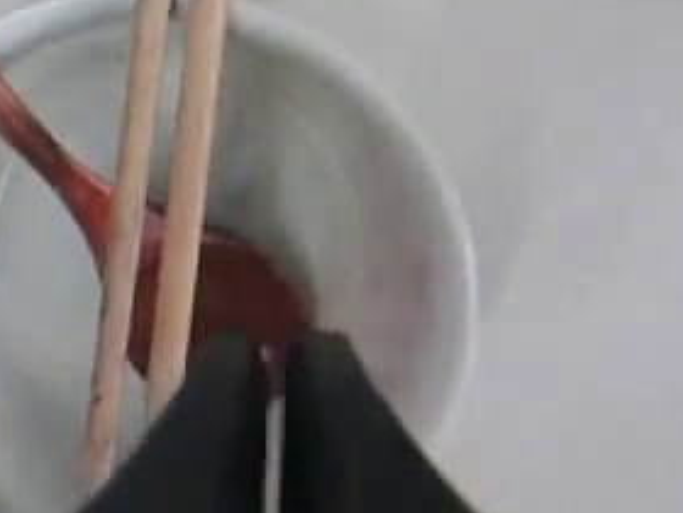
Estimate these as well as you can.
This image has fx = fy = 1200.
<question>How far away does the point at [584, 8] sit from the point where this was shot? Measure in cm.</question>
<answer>around 27.3 cm</answer>
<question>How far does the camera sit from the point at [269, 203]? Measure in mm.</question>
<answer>around 275 mm</answer>
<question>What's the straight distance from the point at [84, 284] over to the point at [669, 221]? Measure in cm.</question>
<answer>around 13.8 cm</answer>
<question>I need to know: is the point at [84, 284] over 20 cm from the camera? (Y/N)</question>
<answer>Y</answer>
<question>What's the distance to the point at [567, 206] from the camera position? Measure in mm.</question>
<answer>around 289 mm</answer>
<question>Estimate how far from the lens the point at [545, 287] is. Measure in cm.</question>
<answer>around 29.6 cm</answer>
